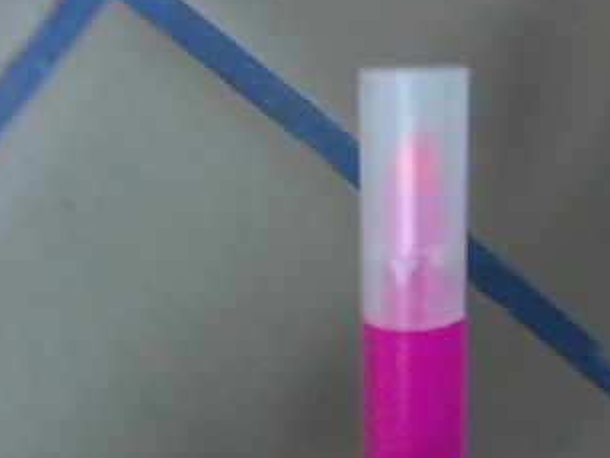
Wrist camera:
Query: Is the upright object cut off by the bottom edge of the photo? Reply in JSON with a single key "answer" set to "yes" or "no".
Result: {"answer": "yes"}
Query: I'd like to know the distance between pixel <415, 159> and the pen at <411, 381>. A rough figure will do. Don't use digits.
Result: Thirty-five millimetres
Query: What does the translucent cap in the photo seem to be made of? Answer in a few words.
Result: Translucent plastic
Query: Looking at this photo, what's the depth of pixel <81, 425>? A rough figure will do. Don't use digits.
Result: Two hundred sixty-seven millimetres
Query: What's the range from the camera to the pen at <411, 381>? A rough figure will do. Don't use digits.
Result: One hundred forty-four millimetres
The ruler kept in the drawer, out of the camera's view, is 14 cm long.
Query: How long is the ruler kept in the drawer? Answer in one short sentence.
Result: The ruler in the drawer is 14 cm long.
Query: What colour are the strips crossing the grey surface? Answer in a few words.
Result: Blue
